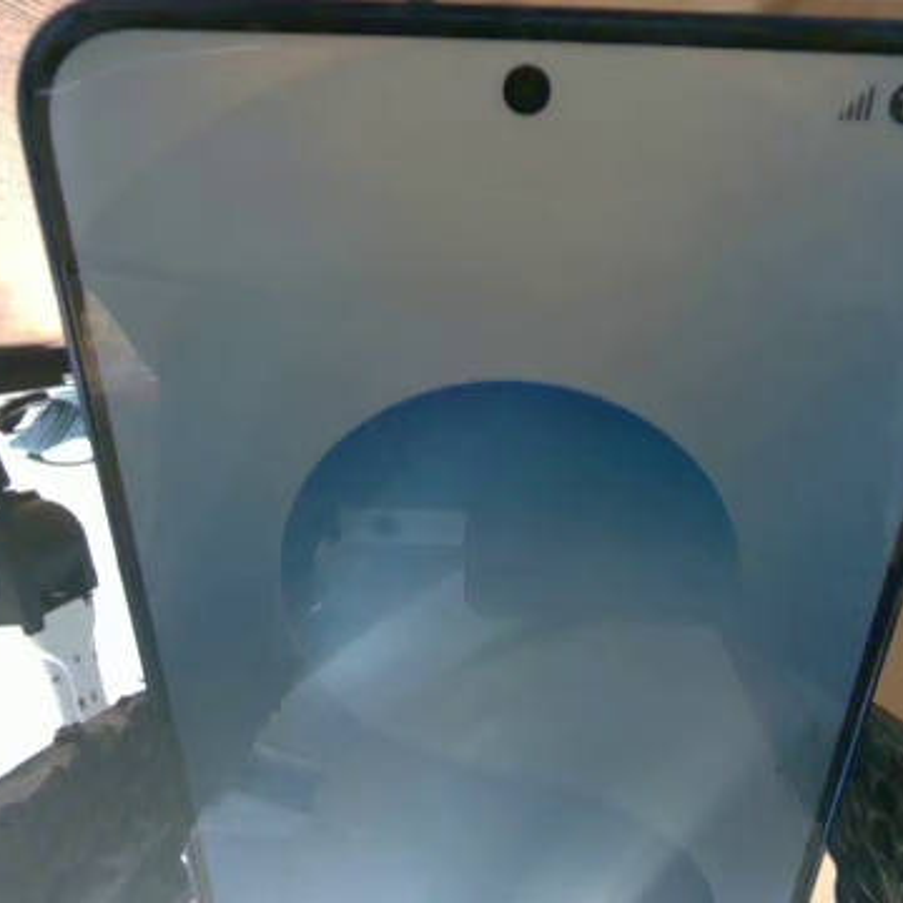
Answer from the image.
Operator: By how much, and which way, is the phone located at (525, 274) off to the side of the gripper in centimetres?
Robot: 0.1 centimeters to the right.
